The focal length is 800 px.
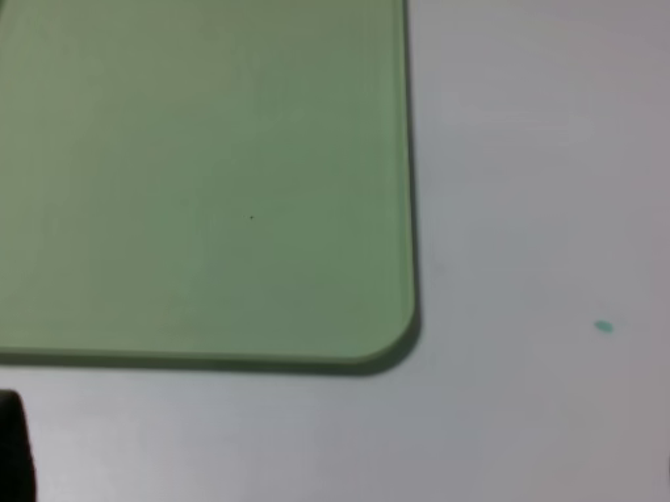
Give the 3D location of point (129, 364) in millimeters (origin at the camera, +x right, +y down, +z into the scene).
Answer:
(-99, 55, 385)

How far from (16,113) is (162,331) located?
0.175 meters

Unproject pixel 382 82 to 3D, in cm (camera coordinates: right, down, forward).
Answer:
(3.0, -10.5, 49.5)

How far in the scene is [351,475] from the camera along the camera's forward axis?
36.1cm

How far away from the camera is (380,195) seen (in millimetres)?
447

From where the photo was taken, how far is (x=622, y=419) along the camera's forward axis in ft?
1.254

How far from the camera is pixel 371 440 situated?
370 millimetres

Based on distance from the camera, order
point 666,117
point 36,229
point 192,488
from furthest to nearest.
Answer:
point 666,117 > point 36,229 > point 192,488

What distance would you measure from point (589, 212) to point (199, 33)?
265mm

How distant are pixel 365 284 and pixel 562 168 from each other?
0.142m

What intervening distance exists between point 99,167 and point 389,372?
0.659ft

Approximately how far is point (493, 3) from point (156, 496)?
15.05 inches

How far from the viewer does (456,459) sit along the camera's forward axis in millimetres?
368

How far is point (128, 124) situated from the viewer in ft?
1.535

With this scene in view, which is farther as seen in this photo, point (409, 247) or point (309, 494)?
point (409, 247)

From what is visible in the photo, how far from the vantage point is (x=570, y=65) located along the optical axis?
1.683 ft

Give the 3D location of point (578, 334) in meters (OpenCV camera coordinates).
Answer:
(0.122, 0.042, 0.406)

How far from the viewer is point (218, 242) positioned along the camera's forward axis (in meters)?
0.425

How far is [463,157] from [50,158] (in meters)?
0.237

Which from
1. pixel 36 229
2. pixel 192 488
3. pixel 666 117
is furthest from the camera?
pixel 666 117

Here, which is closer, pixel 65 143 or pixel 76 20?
pixel 65 143

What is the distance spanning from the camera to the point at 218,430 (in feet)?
1.213

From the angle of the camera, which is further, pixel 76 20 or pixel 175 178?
pixel 76 20
